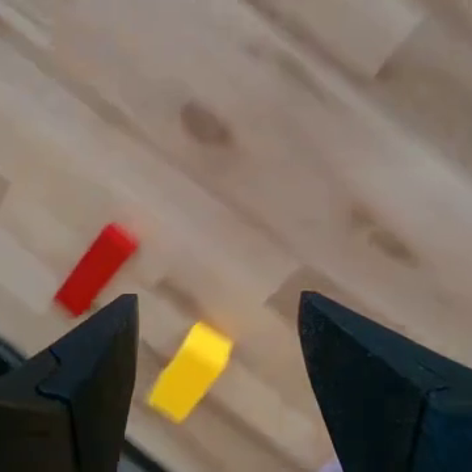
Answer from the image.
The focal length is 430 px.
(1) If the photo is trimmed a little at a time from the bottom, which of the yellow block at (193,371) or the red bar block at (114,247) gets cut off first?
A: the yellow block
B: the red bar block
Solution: A: the yellow block
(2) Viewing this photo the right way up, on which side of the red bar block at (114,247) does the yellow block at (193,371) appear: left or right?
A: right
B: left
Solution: A: right
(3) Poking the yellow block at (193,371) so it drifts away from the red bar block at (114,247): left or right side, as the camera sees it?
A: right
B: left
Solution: B: left
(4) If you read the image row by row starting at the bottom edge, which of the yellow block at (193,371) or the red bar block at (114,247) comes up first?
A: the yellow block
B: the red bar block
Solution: A: the yellow block
